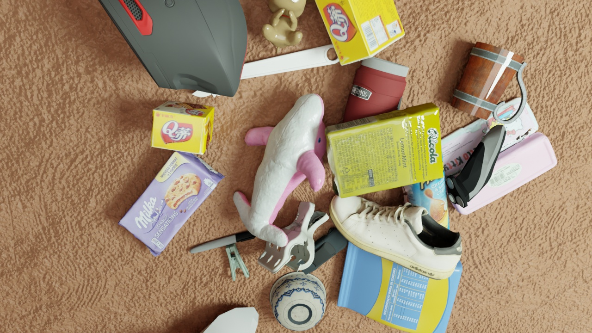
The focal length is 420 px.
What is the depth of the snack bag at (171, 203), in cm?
76.0
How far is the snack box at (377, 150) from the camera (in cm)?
67.8
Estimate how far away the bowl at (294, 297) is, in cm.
83.6
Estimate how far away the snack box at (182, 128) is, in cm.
69.7
